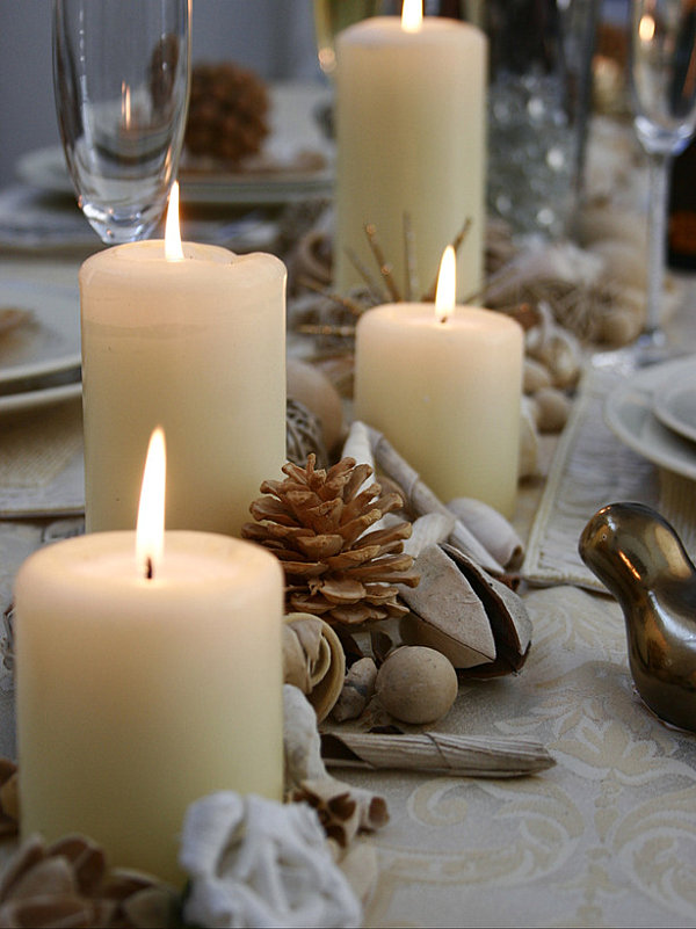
The true width of the dried husk at (435,754) is 1.2 cm.
The true width of the small pine cone at (334,543) is 5.8 cm.
The true width of the burning candle at (144,683) is 7.0 cm.
In the real scene, the small pine cone at (334,543) and the dried husk at (435,754) are separated by 7.6 cm, point to point.
Measured end to end, the burning candle at (144,683) is approximately 11.3 cm.
The dried husk at (435,754) is at a depth of 55.1 cm.
In this photo, of the burning candle at (144,683) and the small pine cone at (334,543), the more distant one is the small pine cone.
Looking through the camera, the open seed pod at (465,615) is about 59.3 cm away.
